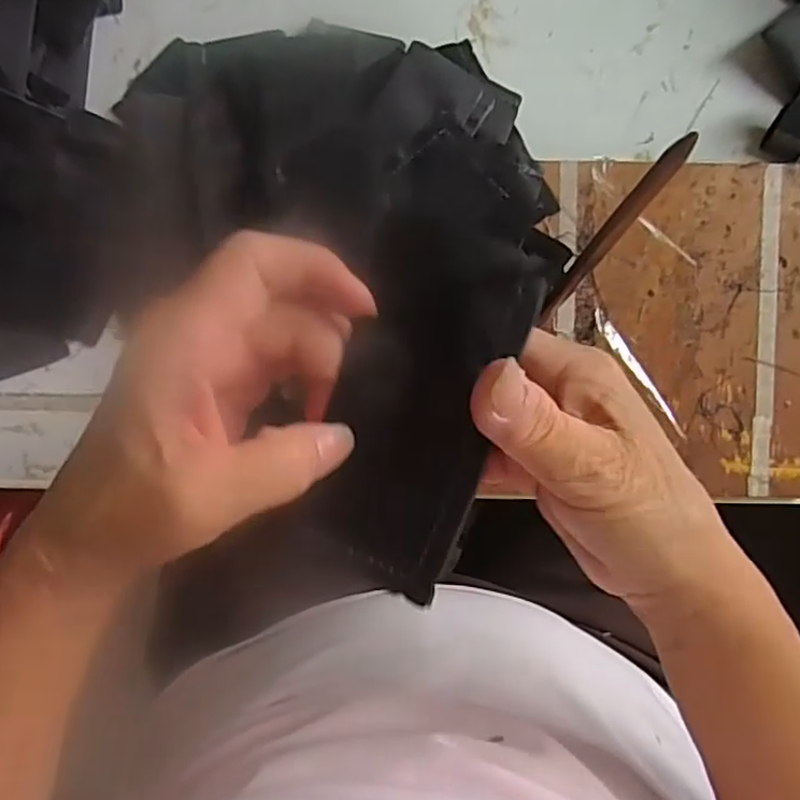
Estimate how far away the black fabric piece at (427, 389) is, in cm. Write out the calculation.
Edges: (509, 241), (388, 587)
True span ≈ 11.5 cm
Apparent span = sqrt((509 - 388)^2 + (587 - 241)^2) = 367 px
Focal length ≈ 680 px
Depth = focal length * true span / apparent span = 680 * 11.5 / 367 = 21.3 cm
